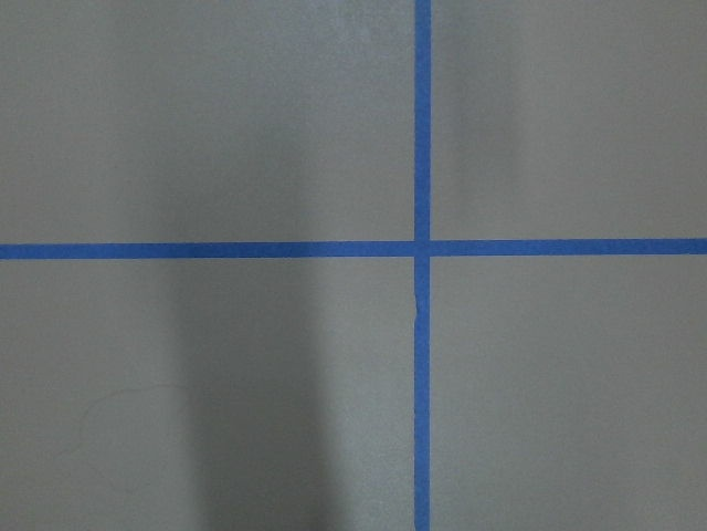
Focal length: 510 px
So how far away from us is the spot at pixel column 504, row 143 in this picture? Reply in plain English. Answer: The spot at pixel column 504, row 143 sits about 32.1 cm away.
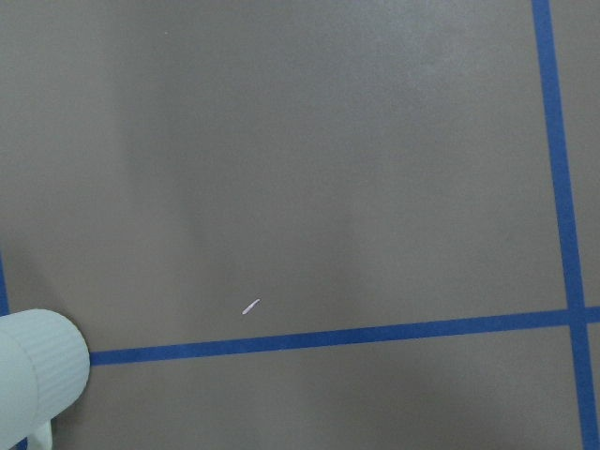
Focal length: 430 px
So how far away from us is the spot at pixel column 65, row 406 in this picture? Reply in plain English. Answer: The spot at pixel column 65, row 406 sits about 29.5 cm away.
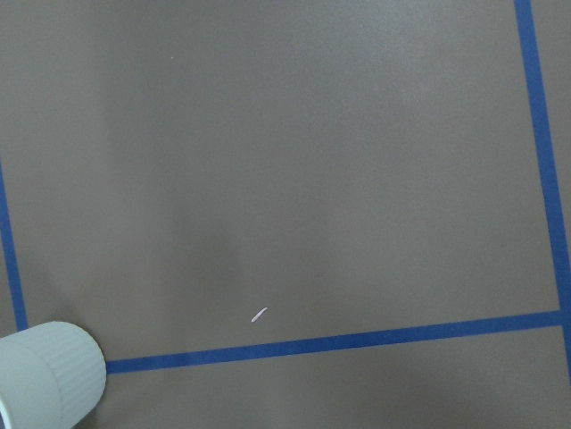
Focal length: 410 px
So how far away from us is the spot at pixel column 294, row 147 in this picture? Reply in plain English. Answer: The spot at pixel column 294, row 147 sits about 29.1 cm away.
